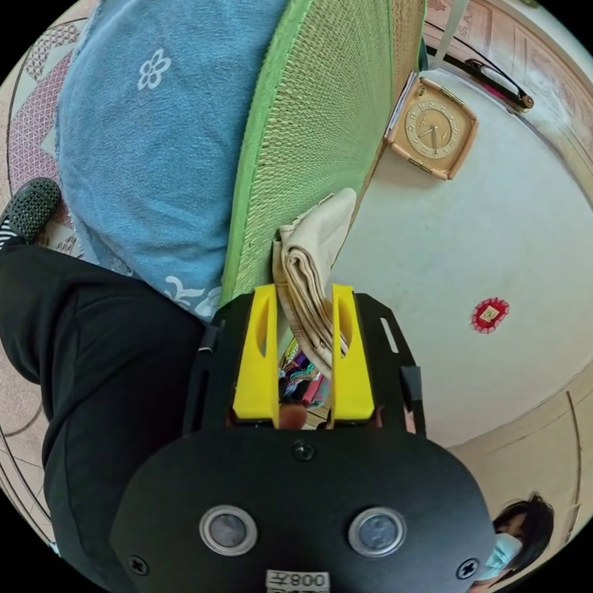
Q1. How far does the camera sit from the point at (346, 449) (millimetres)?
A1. Approximately 47 millimetres.

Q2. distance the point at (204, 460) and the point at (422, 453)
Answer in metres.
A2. I get 0.062 metres.

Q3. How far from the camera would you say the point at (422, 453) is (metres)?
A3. I'd estimate 0.042 metres.

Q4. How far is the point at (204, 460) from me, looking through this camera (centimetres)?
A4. 4.4 centimetres or so.

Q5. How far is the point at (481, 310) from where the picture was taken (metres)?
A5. Its depth is about 1.095 metres.

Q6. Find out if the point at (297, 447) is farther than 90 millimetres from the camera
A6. no

